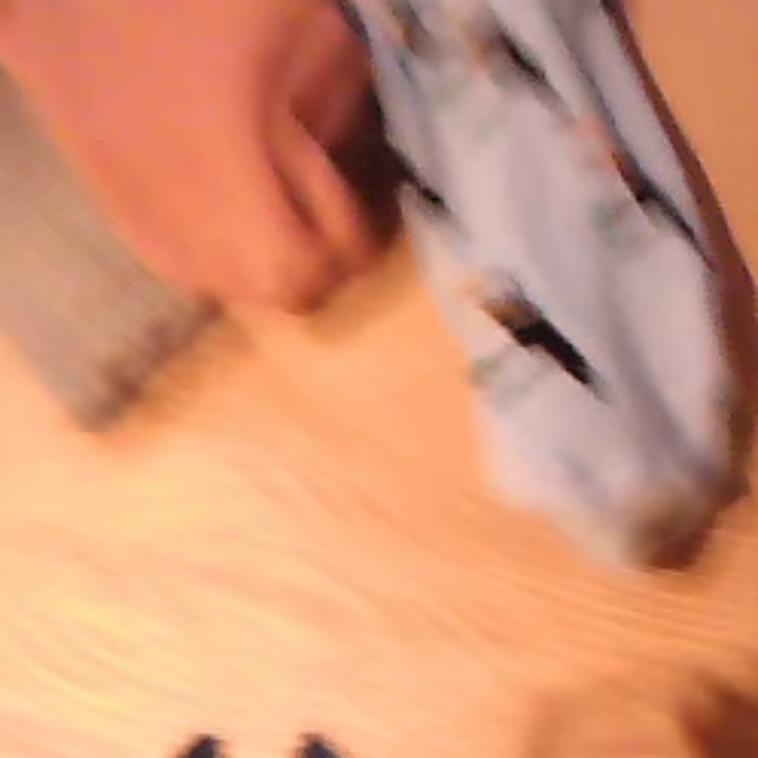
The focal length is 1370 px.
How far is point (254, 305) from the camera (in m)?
0.280
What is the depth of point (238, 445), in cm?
30.0
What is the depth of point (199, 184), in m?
0.280
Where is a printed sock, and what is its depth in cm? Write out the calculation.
Pixel: (558, 214)
Edges: (413, 180), (652, 106)
Apparent size = √((652 - 413)² + (180 - 106)²) = 250 px
Real size ≈ 4.9 cm
Distance = focal length × real size / apparent size = 1370 × 4.9 / 250 = 26.9 cm
